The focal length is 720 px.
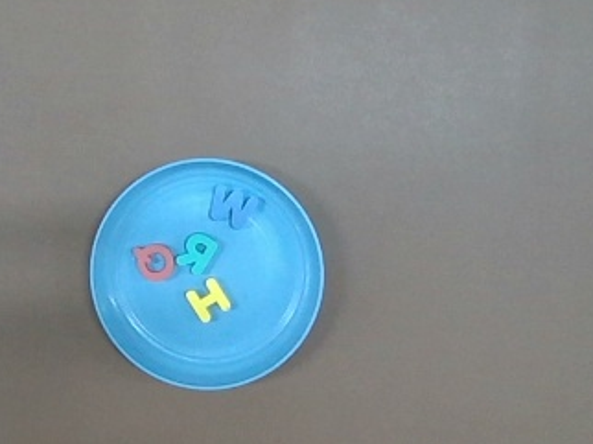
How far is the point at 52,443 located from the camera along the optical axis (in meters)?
0.634

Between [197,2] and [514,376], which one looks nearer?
[197,2]

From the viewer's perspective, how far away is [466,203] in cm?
62.4

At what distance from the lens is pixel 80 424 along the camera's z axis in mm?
633

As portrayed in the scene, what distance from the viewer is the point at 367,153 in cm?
61.6

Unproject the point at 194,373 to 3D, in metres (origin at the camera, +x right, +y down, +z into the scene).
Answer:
(-0.089, 0.130, 0.613)

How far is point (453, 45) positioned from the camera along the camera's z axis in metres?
0.609

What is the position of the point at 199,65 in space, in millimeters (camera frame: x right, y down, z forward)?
(-83, -134, 603)

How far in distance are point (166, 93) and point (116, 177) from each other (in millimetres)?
85

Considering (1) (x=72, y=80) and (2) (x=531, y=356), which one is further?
(2) (x=531, y=356)

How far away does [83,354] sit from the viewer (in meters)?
0.626

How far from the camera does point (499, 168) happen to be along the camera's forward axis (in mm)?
622

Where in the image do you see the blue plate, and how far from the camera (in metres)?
(282, 312), 0.619 metres

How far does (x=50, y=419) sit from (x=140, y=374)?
0.306 feet

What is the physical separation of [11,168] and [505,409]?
0.483m

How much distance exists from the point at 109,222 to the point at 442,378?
32.0 centimetres

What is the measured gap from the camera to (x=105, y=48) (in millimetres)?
599
